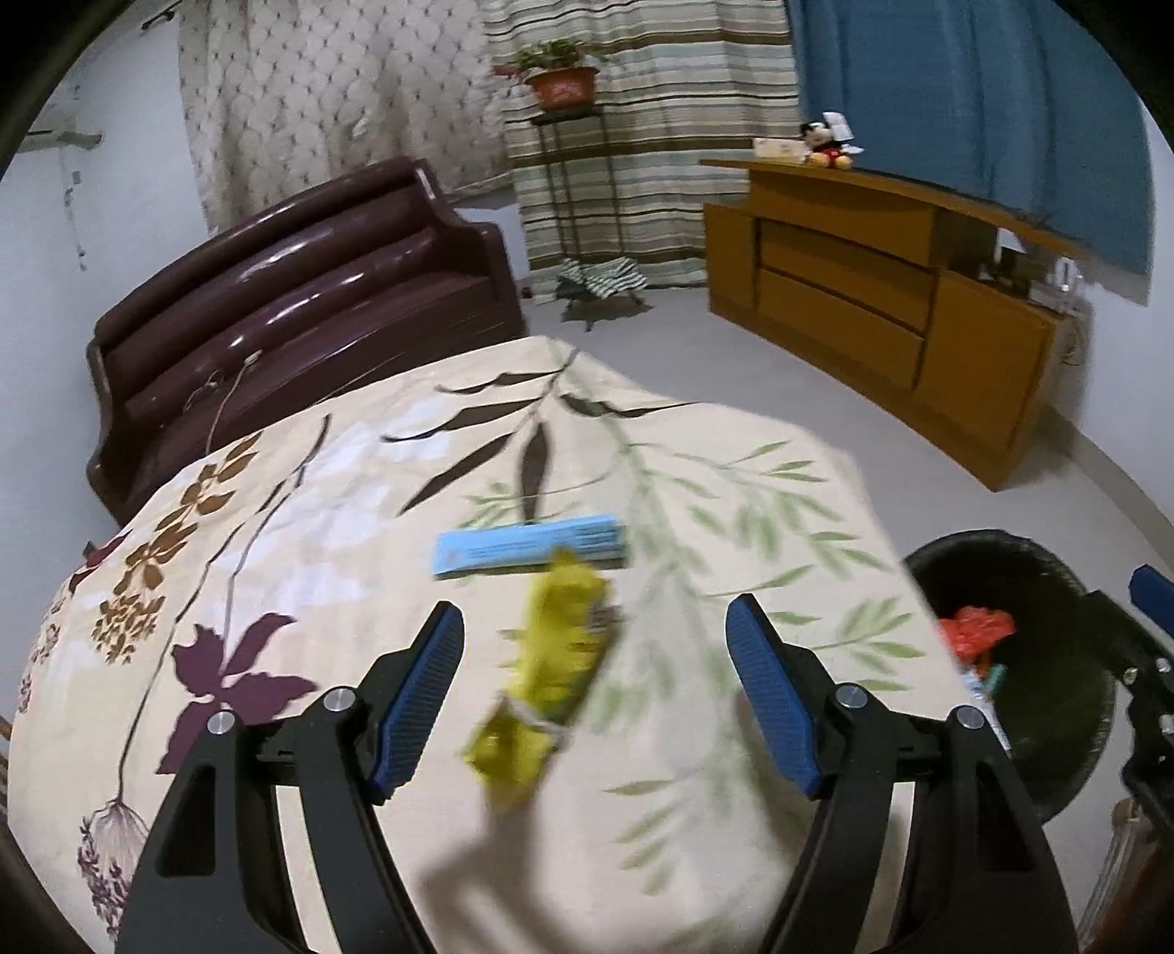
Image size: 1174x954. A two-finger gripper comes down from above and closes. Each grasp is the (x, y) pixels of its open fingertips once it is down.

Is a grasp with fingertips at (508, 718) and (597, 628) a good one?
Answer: No

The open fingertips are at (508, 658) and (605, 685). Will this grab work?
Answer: Yes

